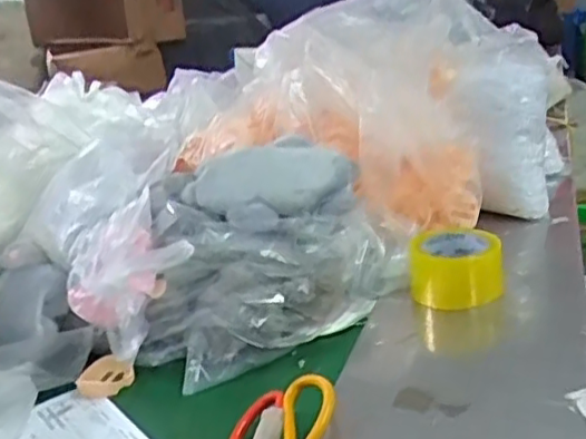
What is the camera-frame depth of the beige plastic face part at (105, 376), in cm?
74.9
